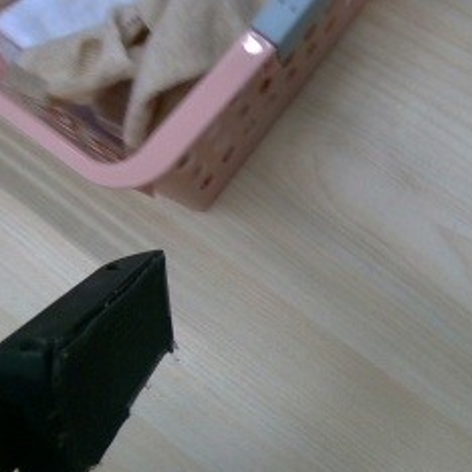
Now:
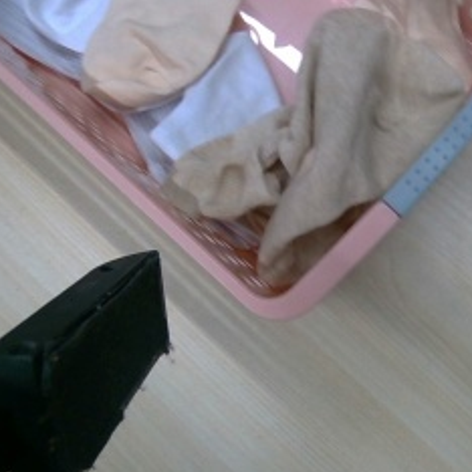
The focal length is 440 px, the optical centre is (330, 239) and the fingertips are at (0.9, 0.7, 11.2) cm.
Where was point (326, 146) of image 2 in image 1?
out of view
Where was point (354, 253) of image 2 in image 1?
[217, 93]
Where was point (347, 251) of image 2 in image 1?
[209, 91]
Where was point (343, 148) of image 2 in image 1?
out of view
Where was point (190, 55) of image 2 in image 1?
out of view
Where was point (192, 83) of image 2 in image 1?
out of view
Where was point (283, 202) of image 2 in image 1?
[140, 61]
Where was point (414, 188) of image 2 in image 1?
[291, 8]
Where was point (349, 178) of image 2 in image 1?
[219, 20]
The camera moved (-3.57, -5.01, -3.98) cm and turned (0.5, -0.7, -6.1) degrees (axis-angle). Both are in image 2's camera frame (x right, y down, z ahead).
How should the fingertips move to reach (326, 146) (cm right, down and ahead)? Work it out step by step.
Same point in image 1: out of view, so can't triangulate
Estimated depth: about 19.0 cm
Right of the camera = (x - centre x) * depth / focal length = (326 - 330) * 19.0 / 440 = -0.2 cm
Down from the camera = (y - centre y) * depth / focal length = (146 - 239) * 19.0 / 440 = -4.0 cm
Offset = (right, down, depth) - fingertips = (-0.2, -4.0, 19.0) - (0.9, 0.7, 11.2) = (-1.1, -4.7, 7.8) cm
Between the fingers? no
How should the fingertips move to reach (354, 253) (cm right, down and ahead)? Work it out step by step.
Same point in image 1: (217, 93)
Lens distortion: small
Corrected for the turn = (217, 93) rotated by (-0.5, 0.7, 6.1) degrees = (239, 87)
Disparity in y = 87 - 253 = -166 px
Pixels from centre = 87 - 239 = -152 px
Depth = (focal length * move down - pixels from centre * move ahead) / disparity = (440 * (-5.01) - (-152) * (-3.98)) / (-166) = (-2204.4 - 604.96) / (-166) = -2809.36 / (-166) = 16.9 cm
Right of the camera = (x - centre x) * depth / focal length = (354 - 330) * 16.9 / 440 = 0.9 cm
Down from the camera = (y - centre y) * depth / focal length = (253 - 239) * 16.9 / 440 = 0.5 cm
Offset = (right, down, depth) - fingertips = (0.9, 0.5, 16.9) - (0.9, 0.7, 11.2) = (0.0, -0.2, 5.7) cm
Between the fingers? no
